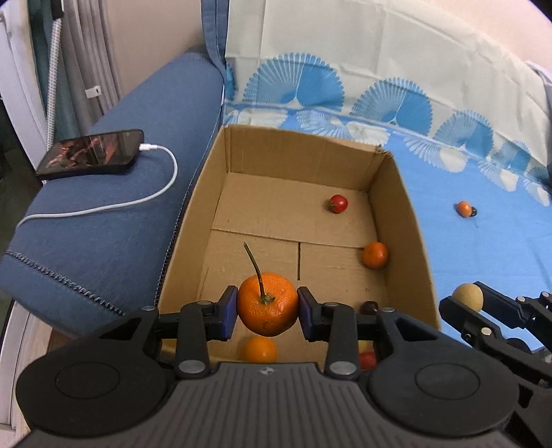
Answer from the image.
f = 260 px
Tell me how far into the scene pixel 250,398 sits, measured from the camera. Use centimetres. Maybe 4.9 cm.
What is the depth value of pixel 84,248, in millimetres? About 209 mm from the camera.
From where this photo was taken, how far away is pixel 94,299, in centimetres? It's 19.6 cm away.
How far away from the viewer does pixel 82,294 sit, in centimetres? 18.9 cm from the camera.
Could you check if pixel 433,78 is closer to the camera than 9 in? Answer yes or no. No.
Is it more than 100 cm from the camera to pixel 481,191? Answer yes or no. No.
